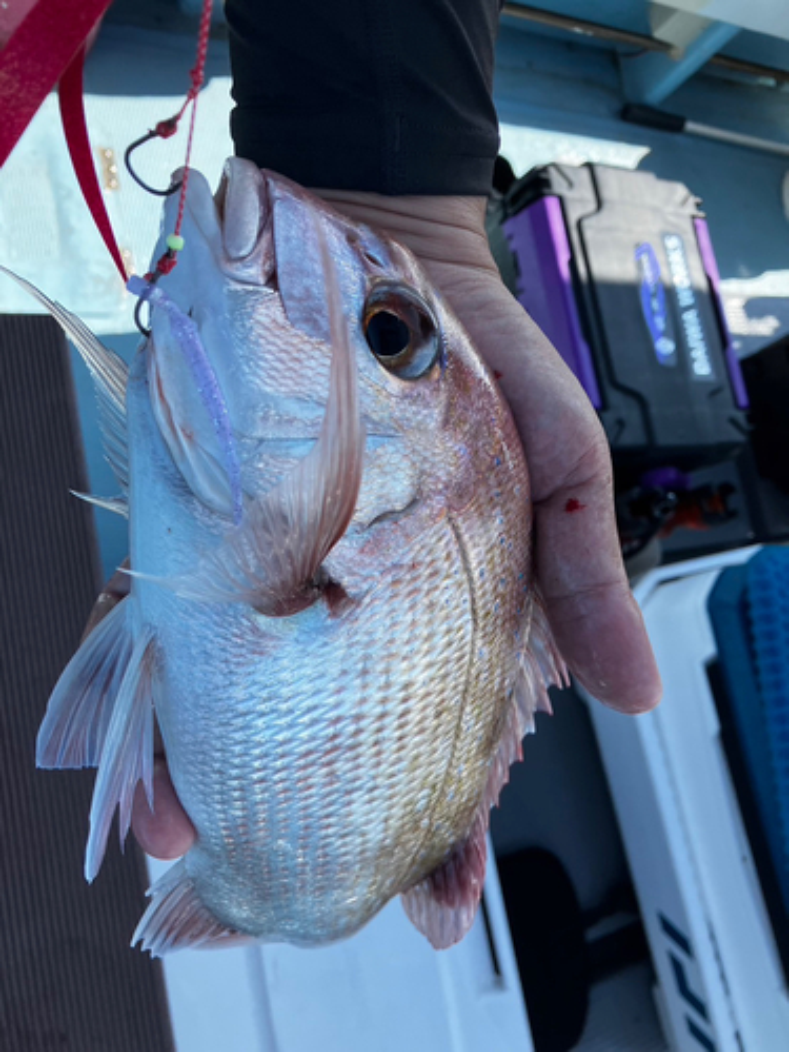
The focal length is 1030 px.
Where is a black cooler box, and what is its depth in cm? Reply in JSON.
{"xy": [628, 308], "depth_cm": 67.0}
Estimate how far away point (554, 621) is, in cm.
39.1
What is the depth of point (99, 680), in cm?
33.9
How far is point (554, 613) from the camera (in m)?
0.39
